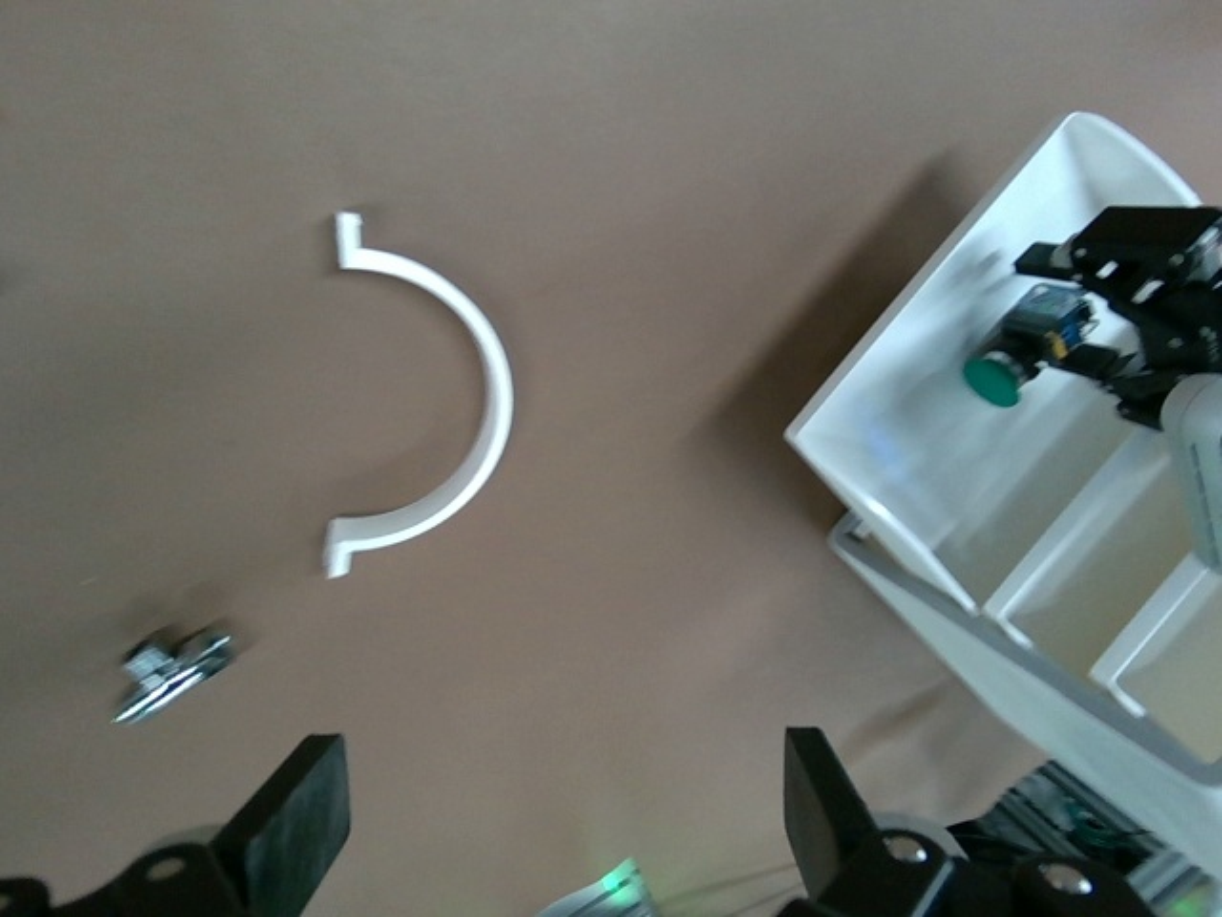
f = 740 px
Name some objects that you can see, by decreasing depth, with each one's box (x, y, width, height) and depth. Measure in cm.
- white plastic tray: [787, 113, 412, 498]; 48.9 cm
- white plastic tray: [983, 428, 207, 248]; 44.4 cm
- white plastic bin: [787, 113, 435, 762]; 43.7 cm
- white curved plastic handle: [323, 212, 191, 367]; 40.7 cm
- shiny chrome metal part: [113, 629, 120, 93]; 39.6 cm

